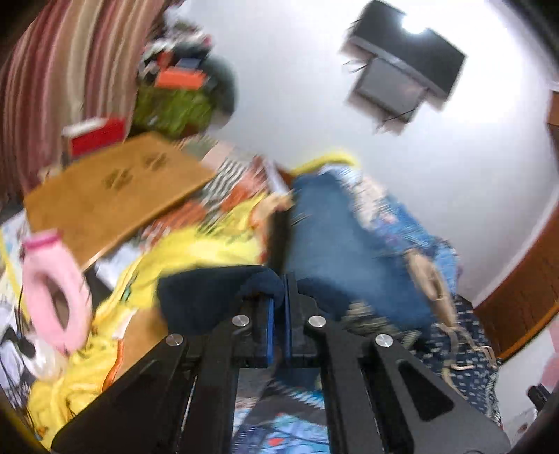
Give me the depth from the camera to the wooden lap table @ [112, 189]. approx. 38.1 centimetres
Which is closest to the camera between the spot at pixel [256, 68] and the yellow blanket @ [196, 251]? the yellow blanket @ [196, 251]
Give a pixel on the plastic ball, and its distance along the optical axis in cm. No plastic ball in view, so I can't say.
